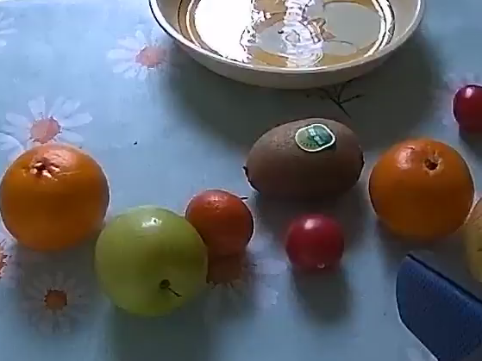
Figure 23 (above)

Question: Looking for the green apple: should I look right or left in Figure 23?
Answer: left

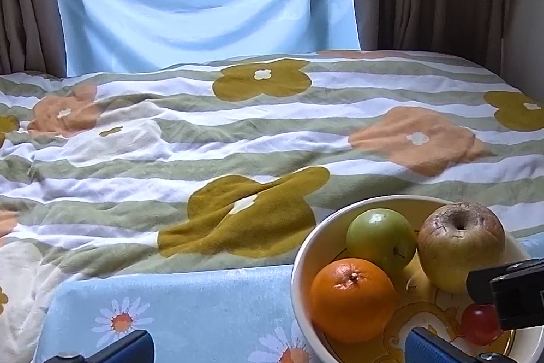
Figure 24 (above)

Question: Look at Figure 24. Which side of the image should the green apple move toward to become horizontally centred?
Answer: left

